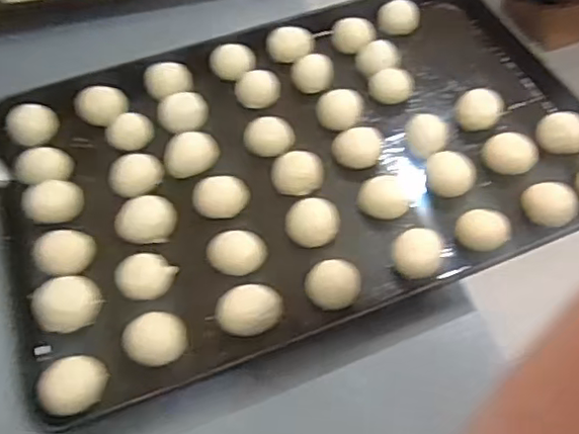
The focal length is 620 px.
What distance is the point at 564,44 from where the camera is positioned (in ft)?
6.17

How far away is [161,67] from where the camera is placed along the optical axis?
72.0cm

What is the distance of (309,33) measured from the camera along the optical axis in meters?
0.74

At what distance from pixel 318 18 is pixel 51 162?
0.35 metres

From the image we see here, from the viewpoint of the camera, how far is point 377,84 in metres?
0.70

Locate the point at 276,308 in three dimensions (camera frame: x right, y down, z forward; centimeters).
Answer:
(-1.0, 7.8, 53.3)

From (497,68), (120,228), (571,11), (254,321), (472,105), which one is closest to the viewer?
(254,321)

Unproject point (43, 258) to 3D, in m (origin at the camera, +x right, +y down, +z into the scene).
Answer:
(-0.224, 0.038, 0.583)

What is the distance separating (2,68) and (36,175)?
21.5 cm

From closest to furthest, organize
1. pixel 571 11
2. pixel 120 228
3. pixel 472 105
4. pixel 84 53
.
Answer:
pixel 120 228
pixel 472 105
pixel 84 53
pixel 571 11

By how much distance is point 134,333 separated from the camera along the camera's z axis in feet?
1.75

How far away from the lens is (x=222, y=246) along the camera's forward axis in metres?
0.58

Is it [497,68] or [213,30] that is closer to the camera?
[497,68]

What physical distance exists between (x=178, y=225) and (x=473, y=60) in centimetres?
40.6

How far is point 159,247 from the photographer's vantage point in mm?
598

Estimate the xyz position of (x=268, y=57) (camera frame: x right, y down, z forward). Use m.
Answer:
(-0.024, -0.192, 0.749)

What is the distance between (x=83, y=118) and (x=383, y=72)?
0.34m

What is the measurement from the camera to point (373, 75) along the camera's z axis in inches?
27.59

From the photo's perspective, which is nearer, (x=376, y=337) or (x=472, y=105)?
(x=376, y=337)

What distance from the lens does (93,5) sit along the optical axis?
821 millimetres

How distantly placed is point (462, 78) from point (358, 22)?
5.57 inches

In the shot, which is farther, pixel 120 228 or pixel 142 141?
pixel 142 141

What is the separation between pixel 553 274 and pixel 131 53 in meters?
0.60
